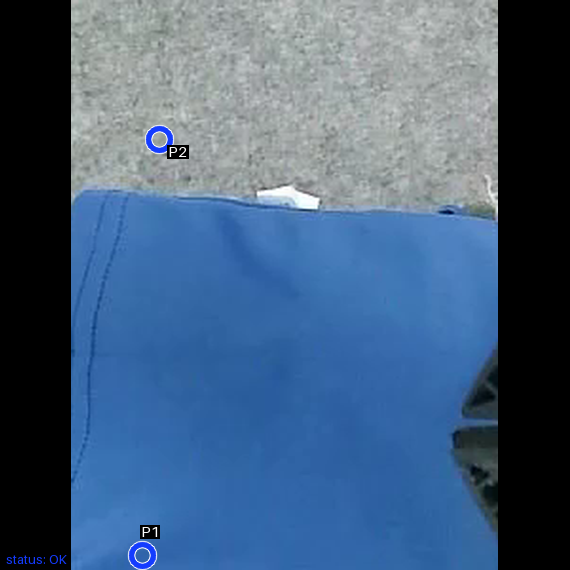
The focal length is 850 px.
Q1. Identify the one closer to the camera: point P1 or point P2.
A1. Point P1.

